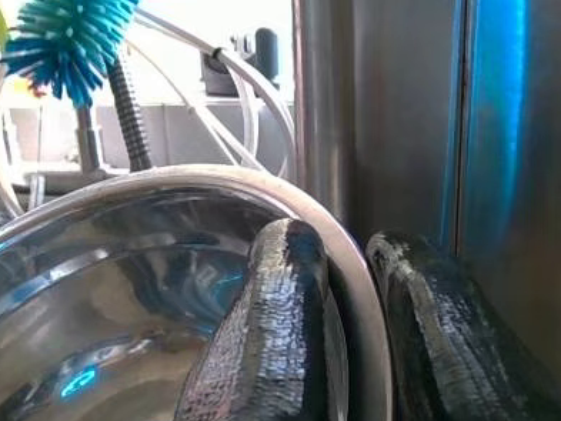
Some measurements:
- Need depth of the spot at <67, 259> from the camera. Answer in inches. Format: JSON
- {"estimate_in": 6.5}
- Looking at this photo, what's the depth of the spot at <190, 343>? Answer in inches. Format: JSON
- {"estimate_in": 6.2}
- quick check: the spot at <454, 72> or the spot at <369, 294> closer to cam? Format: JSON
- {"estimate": "spot at <369, 294>"}
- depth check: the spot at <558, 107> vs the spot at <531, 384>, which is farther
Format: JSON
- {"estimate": "spot at <558, 107>"}
